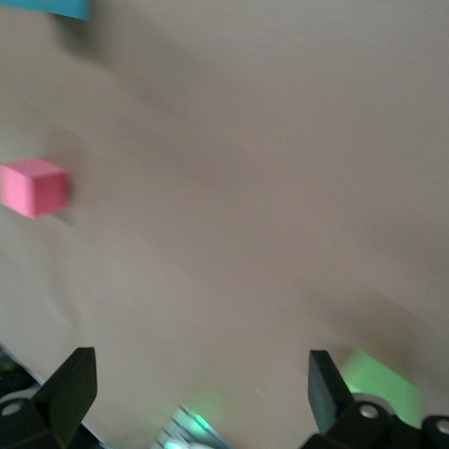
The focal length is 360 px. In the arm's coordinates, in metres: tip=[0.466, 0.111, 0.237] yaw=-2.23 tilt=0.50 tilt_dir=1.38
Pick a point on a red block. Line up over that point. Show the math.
Red block: pixel (33, 184)
Where the gripper would land: (318, 213)
Gap right in the picture: about -0.363 m
Gap up in the picture: about 0.010 m
Picture right, in the arm's axes = (cos(yaw), sin(yaw)) = (cos(-2.23), sin(-2.23)) = (-0.612, -0.790)
Picture up, in the arm's axes = (-sin(yaw), cos(yaw)) = (0.790, -0.612)
Move = gap right * picture right + gap up * picture up = -0.363 * (-0.612, -0.790) + 0.010 * (0.790, -0.612) = (0.230, 0.281) m
Goal = tip + move = (0.466, 0.111) + (0.230, 0.281) = (0.696, 0.392) m
Length of the move = sqrt(0.230^2 + 0.281^2) = 0.363 m
Lined up already (within 0.02 m)? 0.363 >= 0.02, so no
